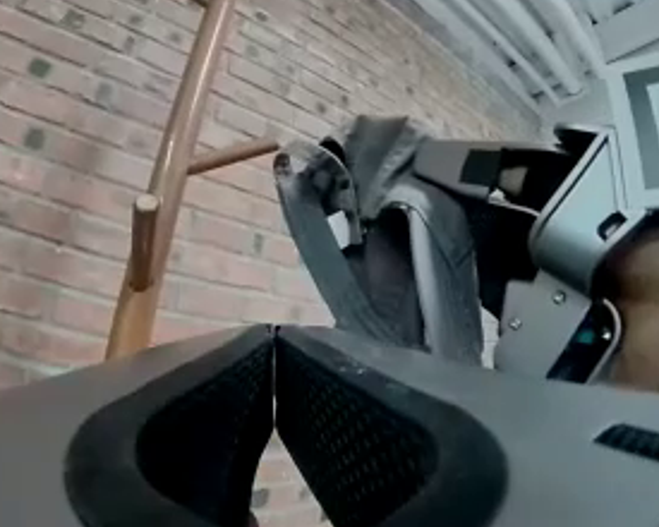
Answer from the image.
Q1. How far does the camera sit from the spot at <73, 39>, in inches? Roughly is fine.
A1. 17 in

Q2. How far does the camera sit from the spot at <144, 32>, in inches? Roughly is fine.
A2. 21 in

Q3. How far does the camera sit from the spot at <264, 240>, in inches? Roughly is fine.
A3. 27 in

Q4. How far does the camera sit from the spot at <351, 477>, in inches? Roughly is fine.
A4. 4 in

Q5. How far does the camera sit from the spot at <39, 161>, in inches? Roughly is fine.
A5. 17 in

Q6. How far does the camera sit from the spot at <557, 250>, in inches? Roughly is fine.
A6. 5 in

